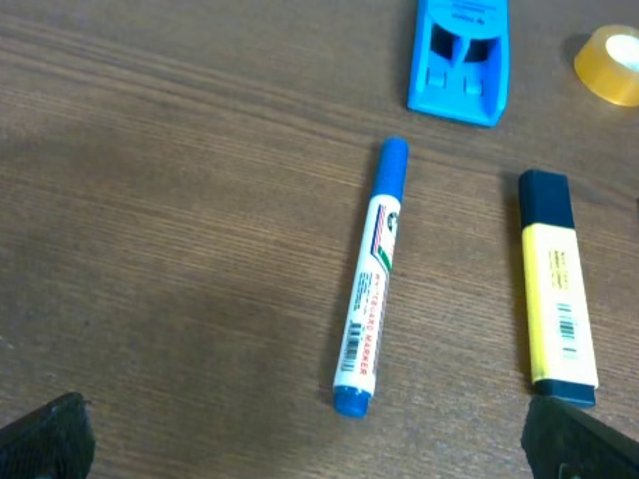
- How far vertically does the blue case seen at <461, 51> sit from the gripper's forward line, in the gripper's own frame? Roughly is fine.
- up: 3 inches
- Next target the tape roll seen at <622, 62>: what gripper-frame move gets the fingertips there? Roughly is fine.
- right: 8 inches, up: 2 inches, forward: 9 inches
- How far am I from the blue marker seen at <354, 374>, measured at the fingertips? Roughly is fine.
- 3 inches
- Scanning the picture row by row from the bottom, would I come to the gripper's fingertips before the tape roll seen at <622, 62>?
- yes
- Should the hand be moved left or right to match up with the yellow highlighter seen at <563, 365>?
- right
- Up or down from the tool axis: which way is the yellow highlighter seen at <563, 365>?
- down
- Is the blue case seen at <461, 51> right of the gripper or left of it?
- right
